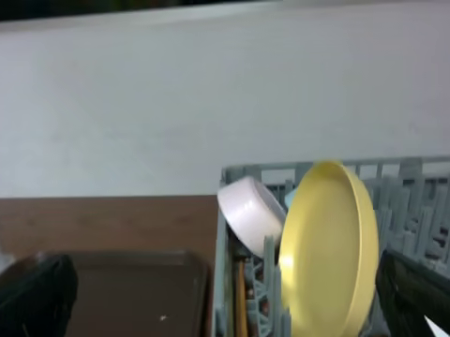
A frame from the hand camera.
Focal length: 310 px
[request] Where along the depth axis is the pale yellow plate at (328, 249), counting from the camera?
[reply] 31.1 centimetres, roughly.
[request] To get my fingers lined up with the pale yellow plate, which way and how far do I move sideways?
[reply] It comes to 11.0 centimetres right.
